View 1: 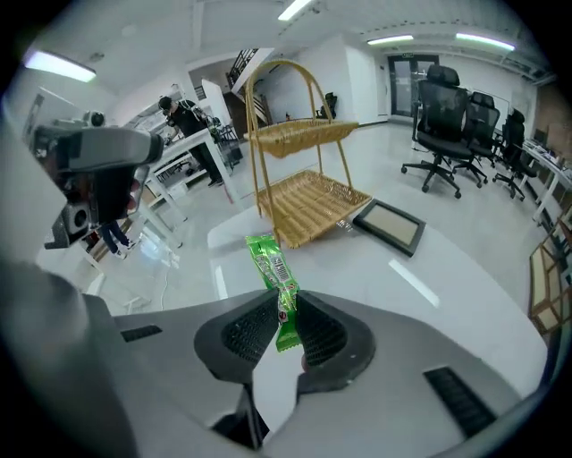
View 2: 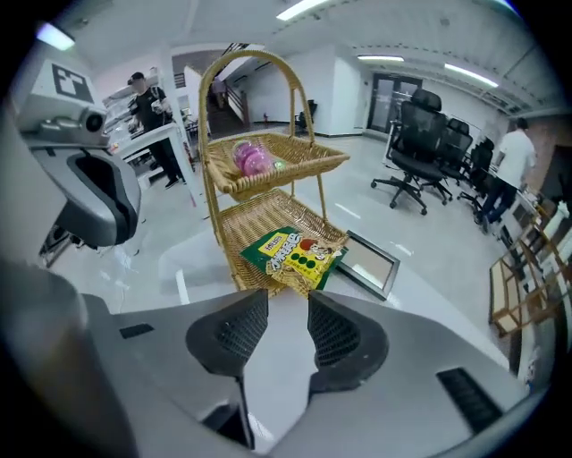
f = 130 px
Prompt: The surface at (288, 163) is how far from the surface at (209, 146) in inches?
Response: 5.7 inches.

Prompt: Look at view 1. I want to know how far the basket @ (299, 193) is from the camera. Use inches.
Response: 16.1 inches.

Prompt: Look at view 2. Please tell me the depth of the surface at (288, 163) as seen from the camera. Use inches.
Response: 8.6 inches.

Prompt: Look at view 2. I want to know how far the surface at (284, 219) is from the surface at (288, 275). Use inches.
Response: 6.9 inches.

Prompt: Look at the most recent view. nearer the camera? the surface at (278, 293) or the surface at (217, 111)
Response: The surface at (278, 293).

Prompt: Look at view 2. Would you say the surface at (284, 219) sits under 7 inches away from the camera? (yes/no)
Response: No.

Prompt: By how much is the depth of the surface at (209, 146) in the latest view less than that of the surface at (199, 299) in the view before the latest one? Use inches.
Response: 20.1 inches.

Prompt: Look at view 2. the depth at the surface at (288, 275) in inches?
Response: 7.9 inches.

